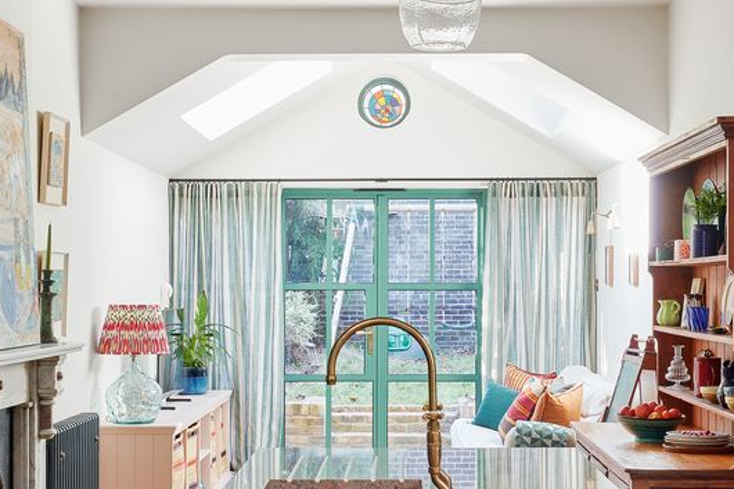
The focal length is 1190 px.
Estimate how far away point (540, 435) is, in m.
6.516
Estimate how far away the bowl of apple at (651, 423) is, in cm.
487.5
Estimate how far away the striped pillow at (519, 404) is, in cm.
760.2
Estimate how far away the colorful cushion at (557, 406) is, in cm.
729.3
